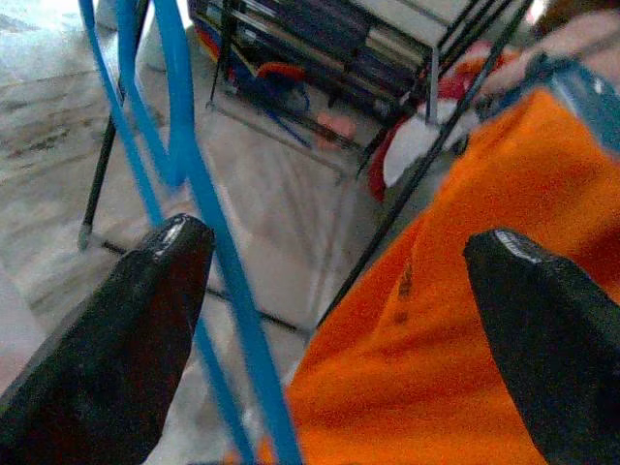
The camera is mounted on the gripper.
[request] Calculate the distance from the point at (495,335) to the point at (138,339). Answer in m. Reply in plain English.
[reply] Somewhere around 0.073 metres.
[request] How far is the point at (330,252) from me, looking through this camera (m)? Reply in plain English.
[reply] Somewhere near 1.028 metres.
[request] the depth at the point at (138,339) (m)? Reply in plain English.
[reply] I'd say 0.063 metres.
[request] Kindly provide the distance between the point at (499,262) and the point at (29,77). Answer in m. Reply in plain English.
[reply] Looks like 1.241 metres.
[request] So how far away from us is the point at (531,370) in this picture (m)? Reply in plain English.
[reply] Roughly 0.073 metres.
